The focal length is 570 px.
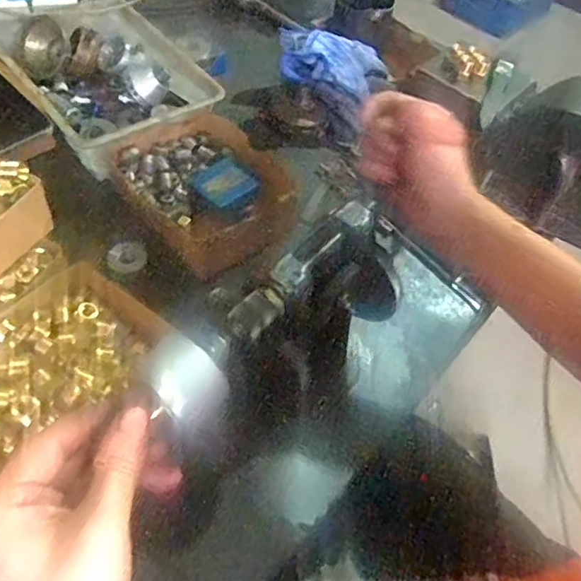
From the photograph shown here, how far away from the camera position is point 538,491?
120.3 centimetres

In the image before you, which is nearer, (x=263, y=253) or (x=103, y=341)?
(x=103, y=341)

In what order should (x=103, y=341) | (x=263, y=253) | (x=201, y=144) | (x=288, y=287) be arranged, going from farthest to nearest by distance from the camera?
1. (x=201, y=144)
2. (x=263, y=253)
3. (x=103, y=341)
4. (x=288, y=287)

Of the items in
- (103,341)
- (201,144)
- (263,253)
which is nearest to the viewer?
(103,341)

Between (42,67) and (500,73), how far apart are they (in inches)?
20.99

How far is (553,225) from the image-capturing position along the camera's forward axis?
62.4 cm

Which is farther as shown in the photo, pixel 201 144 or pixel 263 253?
pixel 201 144

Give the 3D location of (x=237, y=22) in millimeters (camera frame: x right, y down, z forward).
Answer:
(-82, -416, 833)

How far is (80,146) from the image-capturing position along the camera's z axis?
537 millimetres

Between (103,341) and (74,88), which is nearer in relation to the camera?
(103,341)

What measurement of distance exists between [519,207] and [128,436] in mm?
515

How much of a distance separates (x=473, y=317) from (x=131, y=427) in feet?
1.268

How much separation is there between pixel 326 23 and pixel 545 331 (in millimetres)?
506

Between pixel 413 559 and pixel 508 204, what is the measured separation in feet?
1.226

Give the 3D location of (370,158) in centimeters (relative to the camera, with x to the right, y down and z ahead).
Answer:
(5.9, -10.0, 41.3)

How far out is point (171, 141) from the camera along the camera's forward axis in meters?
0.607

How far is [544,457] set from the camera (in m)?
1.217

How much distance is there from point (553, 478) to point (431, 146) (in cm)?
103.6

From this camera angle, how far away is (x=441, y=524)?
0.513 meters

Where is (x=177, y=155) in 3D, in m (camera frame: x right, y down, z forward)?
(-0.122, -0.148, 0.595)

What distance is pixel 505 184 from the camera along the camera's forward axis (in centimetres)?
61.8

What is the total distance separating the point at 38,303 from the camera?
45.7 cm

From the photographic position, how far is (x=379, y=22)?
0.718 metres
